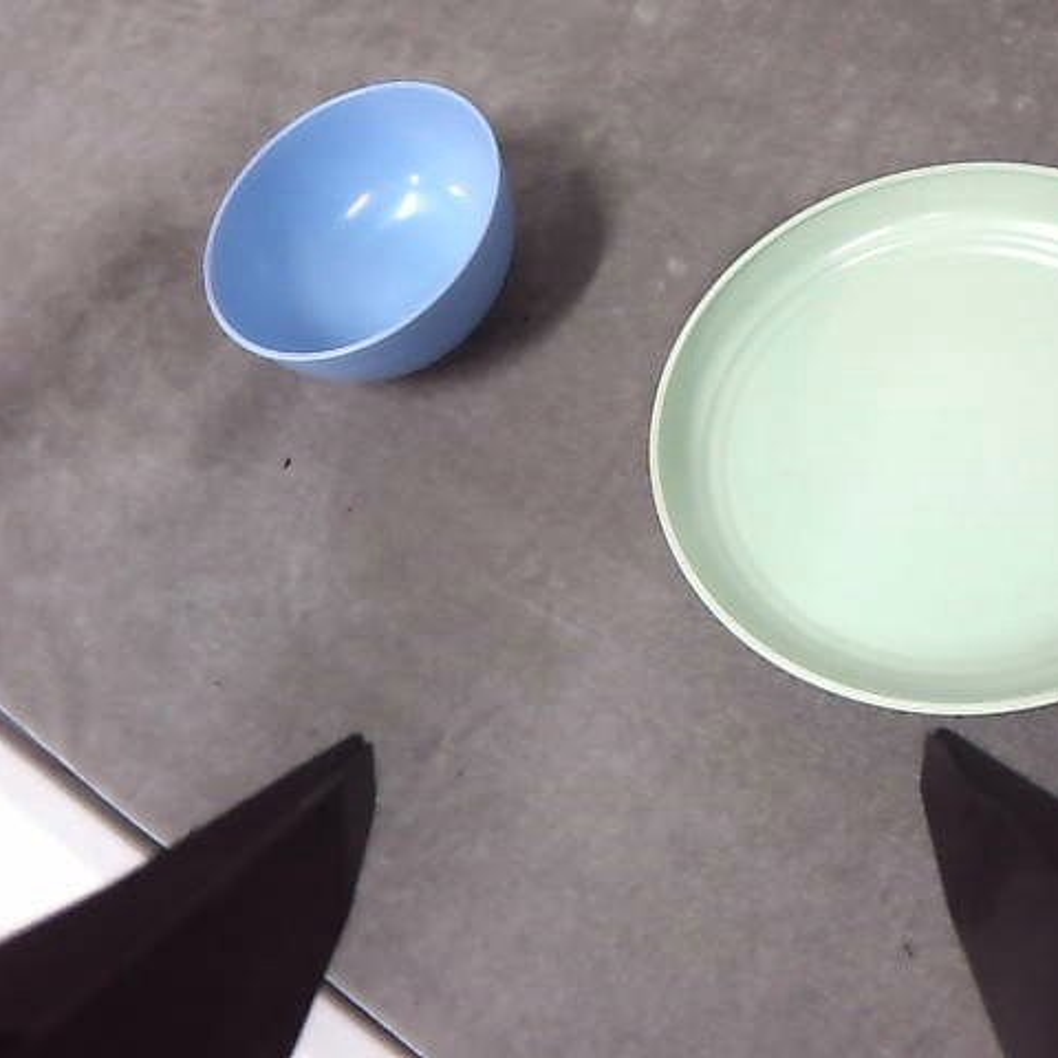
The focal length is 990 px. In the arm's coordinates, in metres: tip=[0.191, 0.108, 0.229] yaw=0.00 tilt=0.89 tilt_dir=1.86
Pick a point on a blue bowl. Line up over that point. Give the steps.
Blue bowl: at (358, 252)
Where the gripper would land: (880, 924)
Offset right in the picture ≈ -0.203 m
Offset up in the picture ≈ 0.290 m
Picture right, in the arm's axes = (cos(yaw), sin(yaw)) = (cos(0.00), sin(0.00)) = (1.000, 0.000)
Picture up, in the arm's axes = (-sin(yaw), cos(yaw)) = (0.000, 1.000)
Move = offset right × picture right + offset up × picture up = -0.203 × (1.000, 0.000) + 0.290 × (0.000, 1.000) = (-0.203, 0.290) m
New position = tip + move = (0.191, 0.108) + (-0.203, 0.290) = (-0.012, 0.398) m
Distance to move = √((-0.203)² + 0.290²) = 0.354 m
Lined up to begin with (within 0.02 m)? 0.354 ≥ 0.02, so no
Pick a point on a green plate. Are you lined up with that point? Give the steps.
Green plate: at (970, 430)
Where the gripper would land: (880, 924)
Offset right in the picture ≈ 0.048 m
Offset up in the picture ≈ 0.158 m
Picture right, in the arm's axes = (cos(yaw), sin(yaw)) = (cos(0.00), sin(0.00)) = (1.000, 0.000)
Picture up, in the arm's axes = (-sin(yaw), cos(yaw)) = (0.000, 1.000)
Move = offset right × picture right + offset up × picture up = 0.048 × (1.000, 0.000) + 0.158 × (0.000, 1.000) = (0.048, 0.158) m
New position = tip + move = (0.191, 0.108) + (0.048, 0.158) = (0.239, 0.266) m
Distance to move = √(0.048² + 0.158²) = 0.165 m
Lined up (within 0.02 m)? 0.165 ≥ 0.02, so no
